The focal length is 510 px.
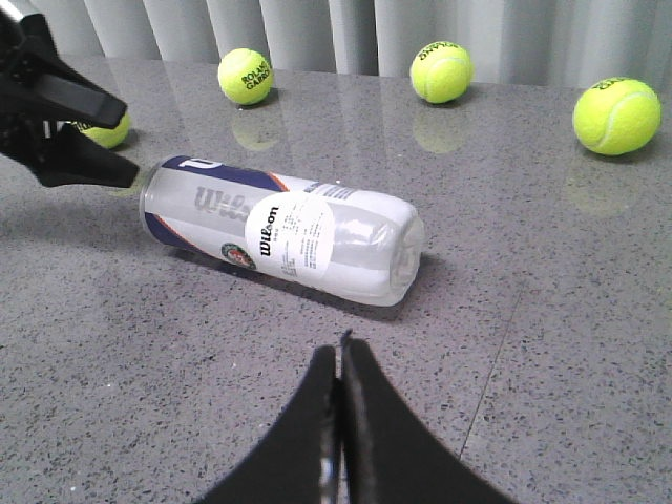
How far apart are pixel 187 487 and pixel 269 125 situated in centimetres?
43.4

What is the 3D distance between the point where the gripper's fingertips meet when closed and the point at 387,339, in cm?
19.9

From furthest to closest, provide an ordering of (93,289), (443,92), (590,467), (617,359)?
(443,92) → (93,289) → (617,359) → (590,467)

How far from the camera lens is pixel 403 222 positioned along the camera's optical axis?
11.85 inches

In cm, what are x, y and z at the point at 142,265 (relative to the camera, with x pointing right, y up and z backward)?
(-15.7, -1.9, -40.9)

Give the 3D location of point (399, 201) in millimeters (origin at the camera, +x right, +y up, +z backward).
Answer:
(37, 25, -317)

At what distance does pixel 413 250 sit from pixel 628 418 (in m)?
0.141

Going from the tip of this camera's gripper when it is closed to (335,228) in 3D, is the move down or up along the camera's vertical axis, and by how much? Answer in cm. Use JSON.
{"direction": "up", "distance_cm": 3.9}

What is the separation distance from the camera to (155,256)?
41.6 cm

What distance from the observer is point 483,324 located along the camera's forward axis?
0.311 metres

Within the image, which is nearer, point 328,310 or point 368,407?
point 368,407

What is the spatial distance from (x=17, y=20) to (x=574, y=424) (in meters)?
0.397

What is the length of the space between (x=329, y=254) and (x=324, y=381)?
208 mm

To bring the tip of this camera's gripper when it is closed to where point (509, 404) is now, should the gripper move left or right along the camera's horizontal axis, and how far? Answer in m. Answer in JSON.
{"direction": "right", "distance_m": 0.086}

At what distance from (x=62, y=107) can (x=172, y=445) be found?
8.64 inches

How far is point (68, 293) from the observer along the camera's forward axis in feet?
1.288

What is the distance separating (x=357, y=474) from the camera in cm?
7.3

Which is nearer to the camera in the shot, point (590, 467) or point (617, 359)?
point (590, 467)

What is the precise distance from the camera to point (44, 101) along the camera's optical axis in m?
0.328

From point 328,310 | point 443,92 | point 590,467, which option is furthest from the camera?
point 443,92

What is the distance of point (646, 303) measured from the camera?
306 mm

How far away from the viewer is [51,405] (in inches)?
12.06

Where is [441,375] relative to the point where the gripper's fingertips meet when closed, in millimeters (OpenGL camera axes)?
(55, -42, -168)

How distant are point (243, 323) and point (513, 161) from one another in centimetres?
27.9

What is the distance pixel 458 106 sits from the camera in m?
0.568

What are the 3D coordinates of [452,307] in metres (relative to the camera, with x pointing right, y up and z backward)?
(0.071, -0.042, -0.326)

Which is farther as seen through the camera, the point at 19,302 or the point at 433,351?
the point at 19,302
